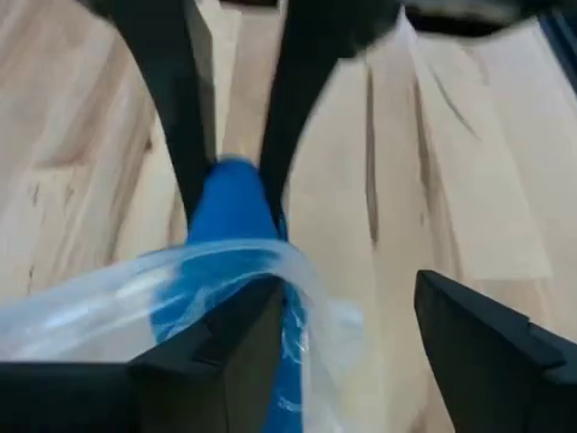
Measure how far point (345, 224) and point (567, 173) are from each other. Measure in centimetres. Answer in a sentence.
Point (567, 173) lies at a distance from point (345, 224) of about 13.4cm.
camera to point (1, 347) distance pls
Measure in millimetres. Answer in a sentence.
The estimated depth of point (1, 347) from the camera is 201mm.
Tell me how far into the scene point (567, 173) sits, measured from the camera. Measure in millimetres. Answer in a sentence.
In this image, the depth of point (567, 173) is roughly 219mm.
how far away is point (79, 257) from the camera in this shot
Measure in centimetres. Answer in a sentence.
Looking through the camera, point (79, 257) is about 22.4cm away.
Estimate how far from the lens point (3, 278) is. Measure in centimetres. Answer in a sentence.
From the lens, point (3, 278) is about 22.2cm away.
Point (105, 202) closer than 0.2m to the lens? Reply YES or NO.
NO.
